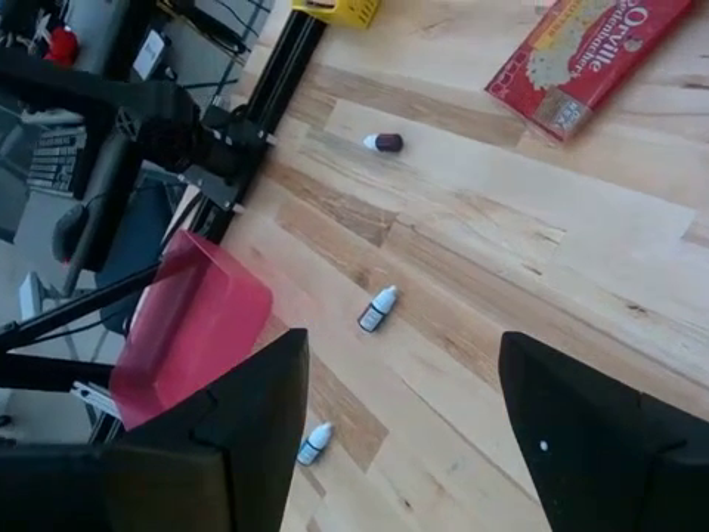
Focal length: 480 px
Which is horizontally closer to the left edge of the image, the bottle @ (381,305) or the red food packet @ (594,37)?
a) the red food packet
b) the bottle
b)

For someone opposite the camera, to bring the red food packet @ (594,37) closer to the bottle @ (381,305), should I say move it to your left or right?
a) left
b) right
b)

